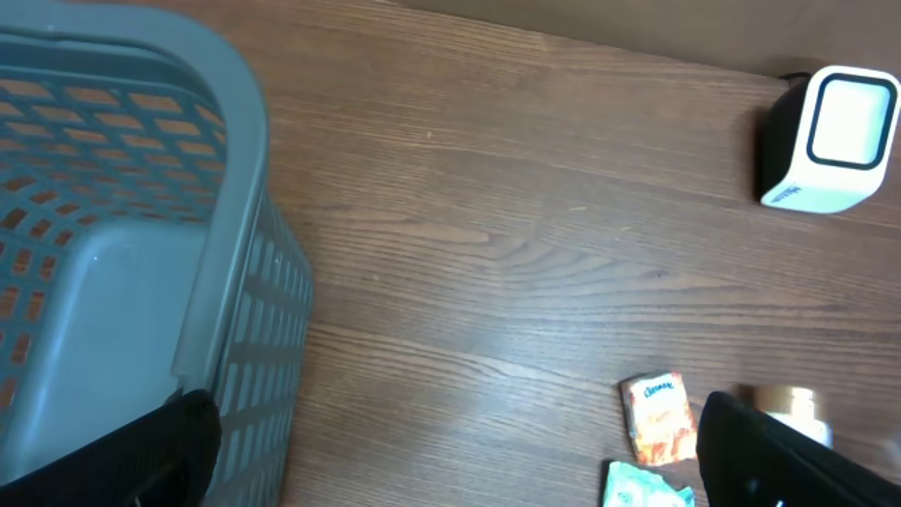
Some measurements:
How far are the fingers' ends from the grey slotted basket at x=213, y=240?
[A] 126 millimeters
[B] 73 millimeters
A
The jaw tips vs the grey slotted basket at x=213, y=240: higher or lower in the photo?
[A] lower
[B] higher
A
